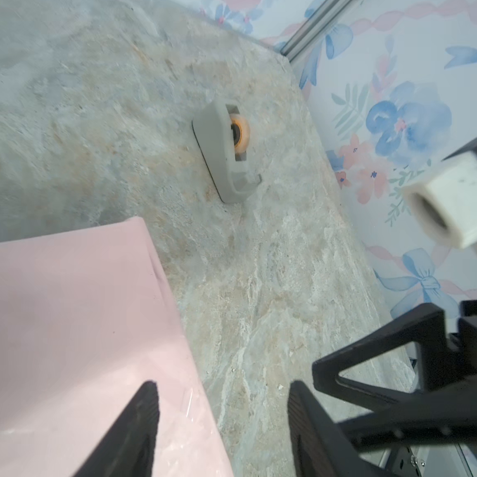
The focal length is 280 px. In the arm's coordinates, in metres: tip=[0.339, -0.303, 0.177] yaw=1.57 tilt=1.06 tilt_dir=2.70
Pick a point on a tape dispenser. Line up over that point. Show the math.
Tape dispenser: at (224, 157)
Where the gripper would land: (129, 390)
Gap right in the picture ≈ 0.103 m
Gap up in the picture ≈ 0.236 m
Picture right, in the arm's axes = (cos(yaw), sin(yaw)) = (cos(1.57), sin(1.57)) = (0.001, 1.000)
Picture up, in the arm's axes = (-sin(yaw), cos(yaw)) = (-1.000, 0.001)
Move = gap right · picture right + gap up · picture up = 0.103 · (0.001, 1.000) + 0.236 · (-1.000, 0.001) = (-0.236, 0.103) m
Goal = tip + move = (0.339, -0.303) + (-0.236, 0.103) = (0.103, -0.200) m
Length of the move = √((-0.236)² + 0.103²) = 0.257 m
Lined up already (within 0.02 m)? 0.257 ≥ 0.02, so no
